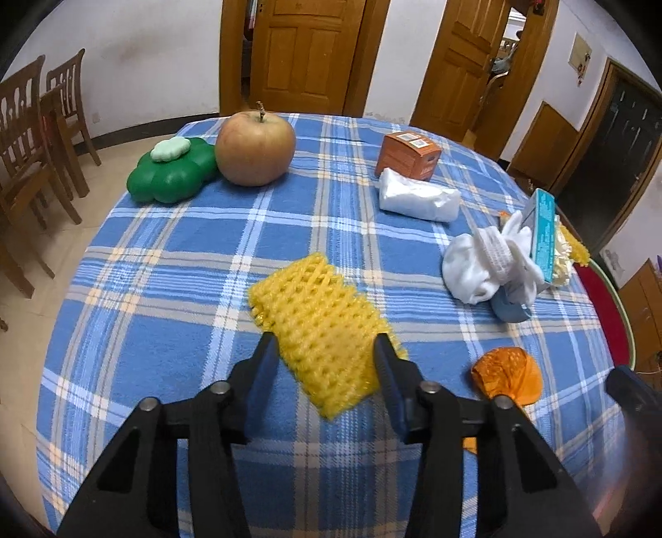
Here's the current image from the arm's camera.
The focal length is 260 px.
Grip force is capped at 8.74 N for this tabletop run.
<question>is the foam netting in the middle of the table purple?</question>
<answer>no, it's yellow</answer>
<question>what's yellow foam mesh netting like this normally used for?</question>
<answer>cushioning fruit</answer>
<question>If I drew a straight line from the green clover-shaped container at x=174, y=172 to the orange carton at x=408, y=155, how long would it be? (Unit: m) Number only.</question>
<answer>0.199</answer>
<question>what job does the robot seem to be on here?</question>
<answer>It looks like the gripper is about to pick up the foam netting from the table, though the goal isn't certain.</answer>
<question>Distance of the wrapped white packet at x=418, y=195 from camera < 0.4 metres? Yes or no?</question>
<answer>yes</answer>
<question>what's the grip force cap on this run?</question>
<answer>The grip force cap is 8.74 N.</answer>
